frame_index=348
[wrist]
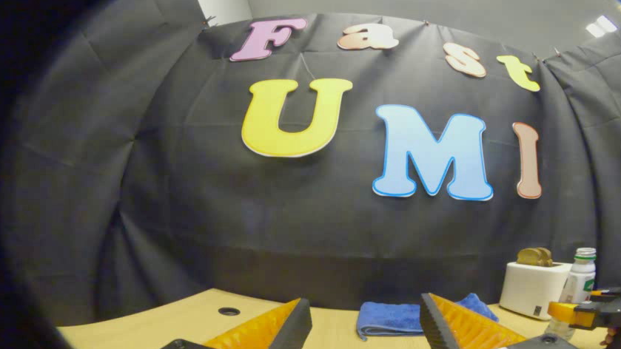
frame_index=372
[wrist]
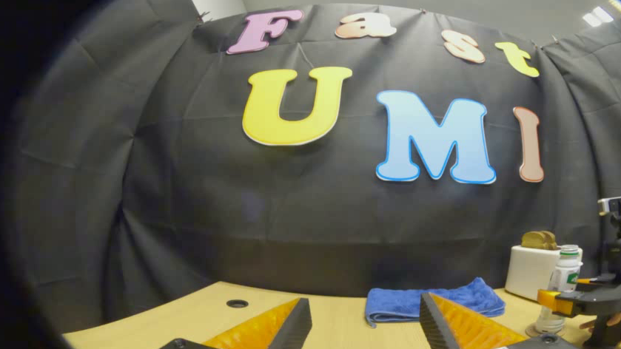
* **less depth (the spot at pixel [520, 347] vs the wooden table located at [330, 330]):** The spot at pixel [520, 347].
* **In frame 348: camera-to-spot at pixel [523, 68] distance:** 28 inches.
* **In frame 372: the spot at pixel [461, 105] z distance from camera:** 24 inches.
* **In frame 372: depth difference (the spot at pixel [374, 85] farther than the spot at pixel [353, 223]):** 4 inches.
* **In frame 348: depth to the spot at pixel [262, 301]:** 23 inches.
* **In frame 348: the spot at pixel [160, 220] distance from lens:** 27 inches.
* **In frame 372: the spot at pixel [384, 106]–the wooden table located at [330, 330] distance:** 27 inches.
